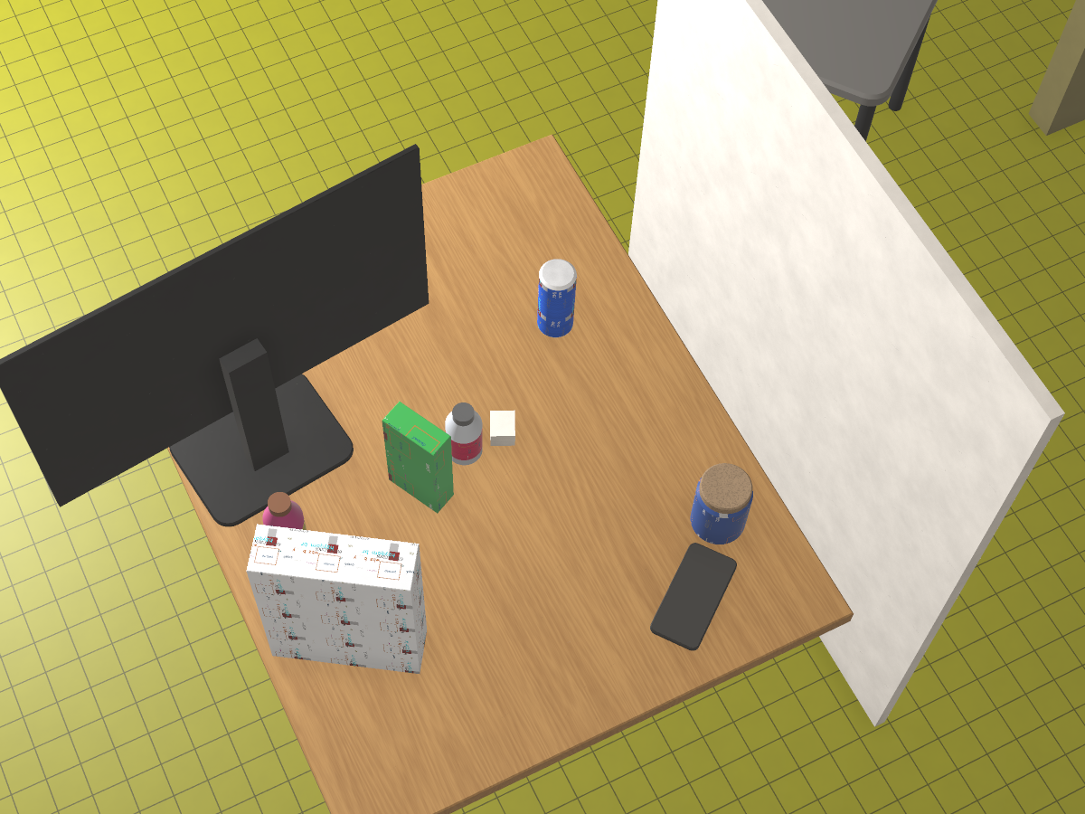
Relative to the camera, the block at [502, 428] sits at a depth of 2.44 meters.
The box at [419, 457] has a depth from the camera of 2.29 meters.
Between the jar at [721, 504] and the spot at pixel [233, 168], the nearer to the camera turns out to be the jar at [721, 504].
Relative to the camera, the phone at [693, 596] sits at a depth of 2.34 meters.
